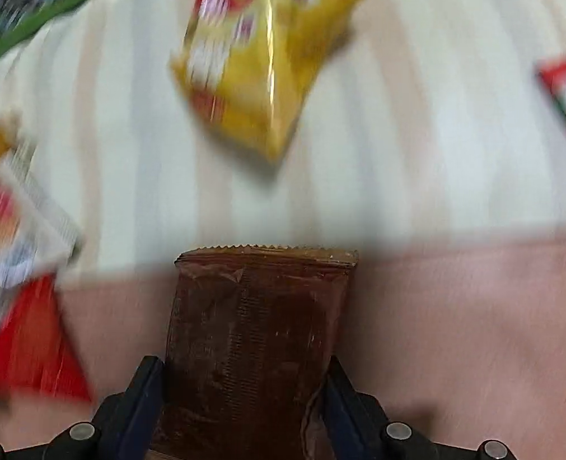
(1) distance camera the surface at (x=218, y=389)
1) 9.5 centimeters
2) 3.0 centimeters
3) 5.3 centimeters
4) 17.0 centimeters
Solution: 1)
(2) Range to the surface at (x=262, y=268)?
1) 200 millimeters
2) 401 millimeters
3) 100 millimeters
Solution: 3)
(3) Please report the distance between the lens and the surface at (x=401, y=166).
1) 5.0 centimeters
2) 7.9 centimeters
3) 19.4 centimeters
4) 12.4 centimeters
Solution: 4)
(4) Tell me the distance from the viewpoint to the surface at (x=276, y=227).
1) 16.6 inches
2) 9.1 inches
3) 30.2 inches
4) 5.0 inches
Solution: 4)
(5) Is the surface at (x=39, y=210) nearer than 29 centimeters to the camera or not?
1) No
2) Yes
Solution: 2)
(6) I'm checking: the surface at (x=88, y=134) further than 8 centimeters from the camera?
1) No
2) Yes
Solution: 2)
